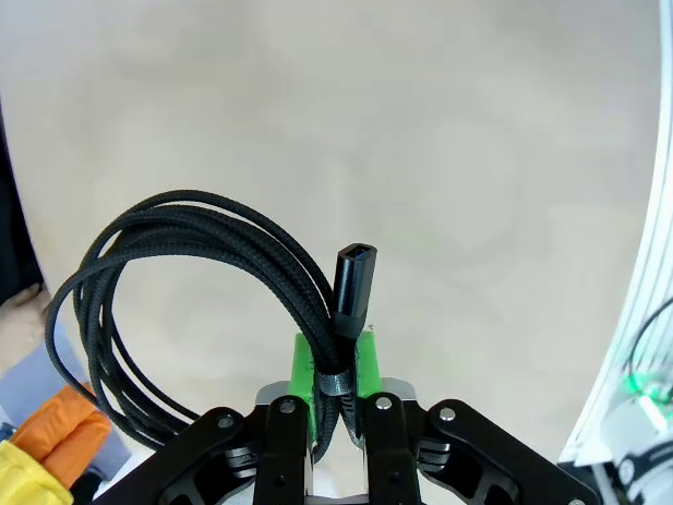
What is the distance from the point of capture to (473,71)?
0.772ft

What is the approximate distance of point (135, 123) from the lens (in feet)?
0.913

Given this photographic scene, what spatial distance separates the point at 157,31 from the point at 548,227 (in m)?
0.333

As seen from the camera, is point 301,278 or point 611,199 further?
point 611,199

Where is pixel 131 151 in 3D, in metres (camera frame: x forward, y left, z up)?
(0.288, 0.169, 0.084)

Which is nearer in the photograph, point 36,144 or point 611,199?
point 611,199

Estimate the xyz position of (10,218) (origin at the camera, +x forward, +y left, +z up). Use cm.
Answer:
(39.1, 42.8, 4.7)

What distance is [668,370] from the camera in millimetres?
472

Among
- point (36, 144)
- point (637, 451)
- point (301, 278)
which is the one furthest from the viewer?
point (637, 451)

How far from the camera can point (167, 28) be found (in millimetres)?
243

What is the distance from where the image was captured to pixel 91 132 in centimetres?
28.5

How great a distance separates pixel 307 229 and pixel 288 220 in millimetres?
16

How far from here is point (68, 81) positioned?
26.6cm

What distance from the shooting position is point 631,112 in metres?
0.225

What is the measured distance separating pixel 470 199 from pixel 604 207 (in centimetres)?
11.5

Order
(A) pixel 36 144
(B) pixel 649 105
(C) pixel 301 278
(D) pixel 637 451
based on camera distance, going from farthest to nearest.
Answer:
(D) pixel 637 451 → (A) pixel 36 144 → (B) pixel 649 105 → (C) pixel 301 278

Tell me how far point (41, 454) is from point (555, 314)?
5.367 feet

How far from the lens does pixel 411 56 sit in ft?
0.779

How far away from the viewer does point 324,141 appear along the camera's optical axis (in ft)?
0.885

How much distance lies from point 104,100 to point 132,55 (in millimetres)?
48

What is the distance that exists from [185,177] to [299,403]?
0.787ft

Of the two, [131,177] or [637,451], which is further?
[637,451]

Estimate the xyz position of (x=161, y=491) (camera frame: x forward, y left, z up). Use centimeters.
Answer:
(7.4, 4.1, -5.5)
